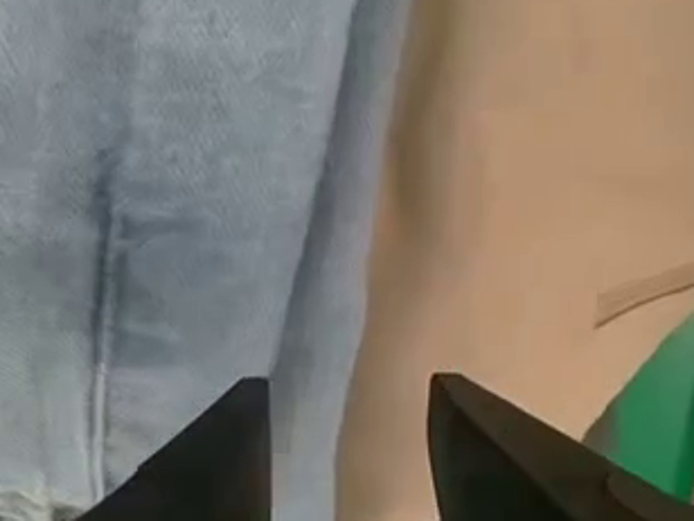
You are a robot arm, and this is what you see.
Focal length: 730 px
Which is closer to the camera if you compare point x=246, y=321 and point x=661, y=120? Use a full sentence. -> Depth-wise, of point x=246, y=321 and point x=661, y=120, the nearer is point x=246, y=321.
Guess how far point x=16, y=364 is from the lens. Roughly is fine. Use a full sentence. -> The distance from the camera to point x=16, y=364 is 13 centimeters.
Which is more close to camera, point x=623, y=477 or point x=201, y=350? Use a full sentence. -> Looking at point x=623, y=477 and point x=201, y=350, what sits nearer the lens is point x=623, y=477.
Judge whether point x=289, y=255 lies more than 10 centimeters away from the camera. Write 1 for yes and 0 for no. -> 1
Quick one: depth of point x=528, y=486? Roughly is fine. Use a full sentence. -> The camera sees point x=528, y=486 at a depth of 7 centimeters.
Now find how far point x=16, y=364 is from point x=289, y=255. Roughly is fine. Use a full sentence. -> Measured in 3D, the distance from point x=289, y=255 to point x=16, y=364 is 6 centimeters.
